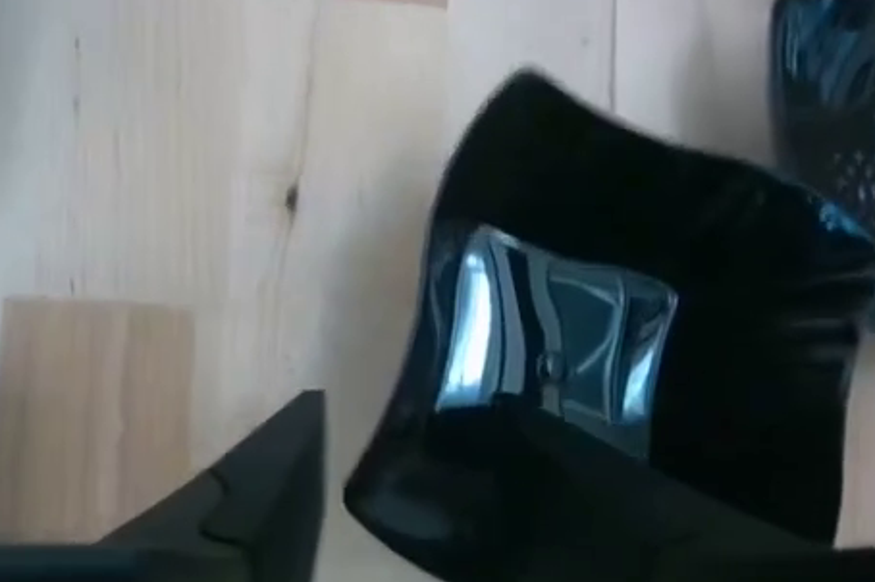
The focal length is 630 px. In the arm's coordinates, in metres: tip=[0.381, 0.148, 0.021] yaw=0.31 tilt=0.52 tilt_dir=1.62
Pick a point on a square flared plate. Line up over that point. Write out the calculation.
Square flared plate: at (619, 326)
Spot straight below the gripper: (411, 414)
Gap right in the image ≈ 0.040 m
Gap up in the image ≈ 0.017 m
Image right, in the arm's axes = (cos(yaw), sin(yaw)) = (cos(0.31), sin(0.31)) = (0.952, 0.305)
Image up, in the arm's axes = (-sin(yaw), cos(yaw)) = (-0.305, 0.952)
Move = gap right * image right + gap up * image up = 0.040 * (0.952, 0.305) + 0.017 * (-0.305, 0.952) = (0.033, 0.028) m
Goal = tip + move = (0.381, 0.148) + (0.033, 0.028) = (0.414, 0.176) m
Distance to move = sqrt(0.033^2 + 0.028^2) = 0.043 m
Lined up already (within 0.02 m)? 0.043 >= 0.02, so no
